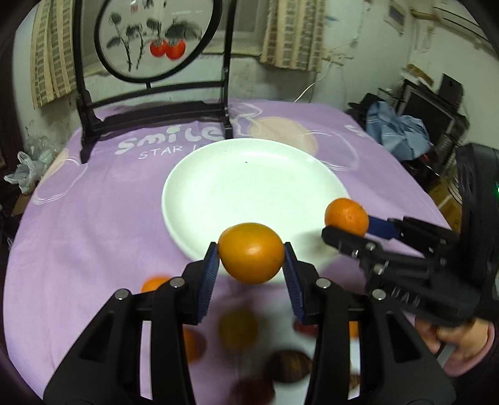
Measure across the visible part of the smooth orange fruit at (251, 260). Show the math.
True size ≈ 3.7 cm
Endpoints: (251, 222), (251, 284)
Size in pixels = 284 − 222 = 62 px
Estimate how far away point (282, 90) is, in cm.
100.8
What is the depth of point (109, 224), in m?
0.21
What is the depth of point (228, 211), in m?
0.25
